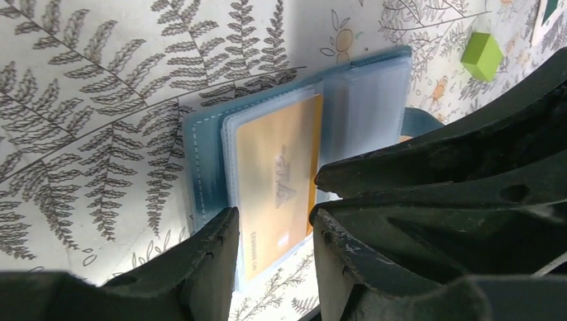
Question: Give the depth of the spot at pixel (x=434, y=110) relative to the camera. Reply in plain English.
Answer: 0.284 m or so.

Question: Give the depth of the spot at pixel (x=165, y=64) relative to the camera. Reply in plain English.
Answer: 0.121 m or so.

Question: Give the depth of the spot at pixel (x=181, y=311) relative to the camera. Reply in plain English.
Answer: 0.063 m or so.

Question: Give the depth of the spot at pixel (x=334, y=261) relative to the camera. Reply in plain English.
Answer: 0.093 m or so.

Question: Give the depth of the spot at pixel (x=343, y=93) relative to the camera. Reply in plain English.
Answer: 0.174 m or so.

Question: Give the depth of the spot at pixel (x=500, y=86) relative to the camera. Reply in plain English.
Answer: 0.376 m or so.

